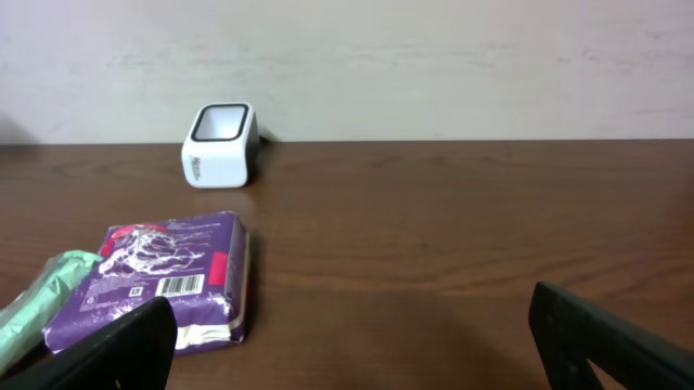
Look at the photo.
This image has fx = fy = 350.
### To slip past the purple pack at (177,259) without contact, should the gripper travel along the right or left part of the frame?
Right.

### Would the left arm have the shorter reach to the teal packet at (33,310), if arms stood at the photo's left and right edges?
Yes.

